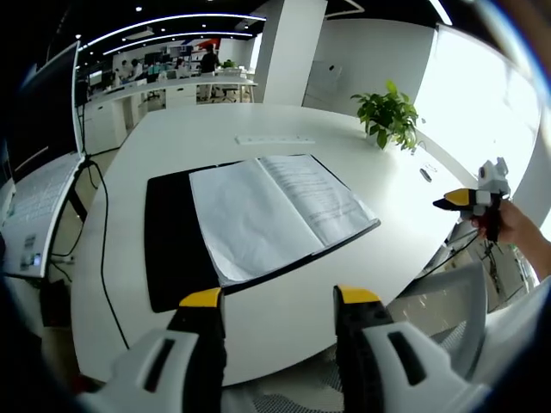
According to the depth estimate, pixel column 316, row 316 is 8.9 inches from the camera.
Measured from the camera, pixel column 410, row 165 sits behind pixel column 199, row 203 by 17.9 inches.
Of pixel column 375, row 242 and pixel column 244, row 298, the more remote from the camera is pixel column 375, row 242.
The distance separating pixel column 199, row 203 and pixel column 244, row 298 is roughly 8.1 inches.
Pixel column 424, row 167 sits 34.6 inches from the camera.
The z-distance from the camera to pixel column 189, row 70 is 122.6 inches.
